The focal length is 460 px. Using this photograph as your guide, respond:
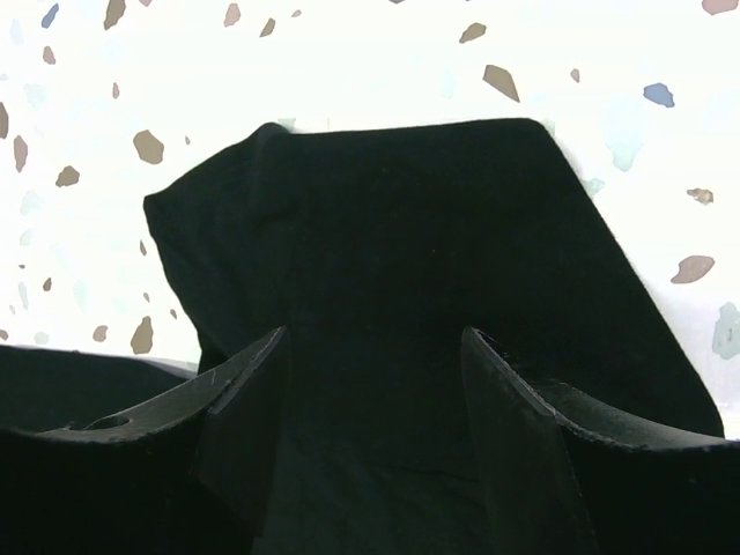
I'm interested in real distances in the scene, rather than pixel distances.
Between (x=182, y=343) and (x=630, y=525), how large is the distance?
23.0cm

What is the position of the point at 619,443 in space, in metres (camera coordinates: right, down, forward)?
(0.034, 0.023, 0.064)

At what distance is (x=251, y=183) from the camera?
0.204m

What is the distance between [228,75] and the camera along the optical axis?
21.1cm

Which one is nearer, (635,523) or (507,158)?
(635,523)

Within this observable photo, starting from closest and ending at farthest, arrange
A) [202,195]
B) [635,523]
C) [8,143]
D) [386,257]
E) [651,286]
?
[635,523]
[651,286]
[386,257]
[202,195]
[8,143]

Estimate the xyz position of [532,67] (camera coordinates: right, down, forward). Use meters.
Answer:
(0.057, -0.081, 0.168)

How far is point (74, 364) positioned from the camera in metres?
0.269

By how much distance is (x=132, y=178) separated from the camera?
23.7cm

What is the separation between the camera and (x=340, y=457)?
214 millimetres

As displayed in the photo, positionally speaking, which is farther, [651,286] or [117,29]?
[117,29]

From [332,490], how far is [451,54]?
0.200 m

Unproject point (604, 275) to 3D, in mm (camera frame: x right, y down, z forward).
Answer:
(83, -3, 168)

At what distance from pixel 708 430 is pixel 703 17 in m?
0.142

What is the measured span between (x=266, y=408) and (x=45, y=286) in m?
0.238

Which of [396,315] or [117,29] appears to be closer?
[396,315]

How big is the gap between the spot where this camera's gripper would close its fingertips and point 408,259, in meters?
0.051

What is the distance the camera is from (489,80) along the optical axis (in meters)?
0.174

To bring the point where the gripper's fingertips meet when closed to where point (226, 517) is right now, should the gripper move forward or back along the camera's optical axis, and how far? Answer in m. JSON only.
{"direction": "back", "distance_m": 0.064}

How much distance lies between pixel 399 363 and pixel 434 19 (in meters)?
0.141

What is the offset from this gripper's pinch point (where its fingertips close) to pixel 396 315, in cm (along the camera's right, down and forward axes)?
(0.8, -0.5, 4.5)

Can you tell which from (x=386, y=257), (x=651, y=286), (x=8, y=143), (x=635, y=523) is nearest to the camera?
(x=635, y=523)

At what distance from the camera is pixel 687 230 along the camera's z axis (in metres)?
0.159

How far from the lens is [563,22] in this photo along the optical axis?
0.163 m

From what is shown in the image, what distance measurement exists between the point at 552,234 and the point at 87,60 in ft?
0.821

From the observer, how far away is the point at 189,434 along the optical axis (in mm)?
69

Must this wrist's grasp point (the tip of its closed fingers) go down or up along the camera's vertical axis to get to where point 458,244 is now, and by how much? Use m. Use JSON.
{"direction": "up", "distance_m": 0.034}
